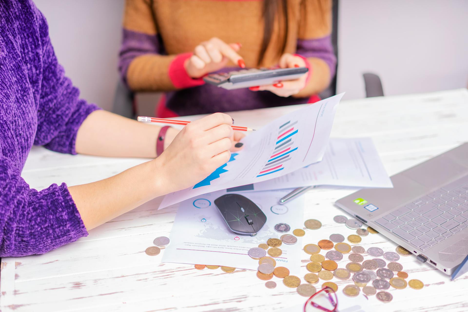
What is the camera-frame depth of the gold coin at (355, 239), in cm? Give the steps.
Edges: (347, 239), (361, 239)
True span across the line of sight ≈ 2.3 cm
Apparent span = 361 - 347 = 14 px
Focal length ≈ 370 px
Distance from the camera = focal length · true span / apparent span = 370 · 2.3 / 14 = 60.8 cm
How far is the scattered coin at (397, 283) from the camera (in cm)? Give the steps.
Edges: (389, 283), (407, 283)
True span across the line of sight ≈ 2.5 cm
Apparent span = 407 - 389 = 18 px
Distance from the camera = focal length · true span / apparent span = 370 · 2.5 / 18 = 51.4 cm
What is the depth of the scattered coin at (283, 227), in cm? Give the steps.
Edges: (274, 227), (290, 227)
True span across the line of sight ≈ 2.7 cm
Apparent span = 290 - 274 = 16 px
Distance from the camera = focal length · true span / apparent span = 370 · 2.7 / 16 = 62.4 cm
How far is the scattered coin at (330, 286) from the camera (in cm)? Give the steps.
Edges: (322, 284), (337, 289)
True span across the line of sight ≈ 2.3 cm
Apparent span = √((337 - 322)² + (289 - 284)²) = 16 px
Distance from the camera = focal length · true span / apparent span = 370 · 2.3 / 16 = 53.2 cm
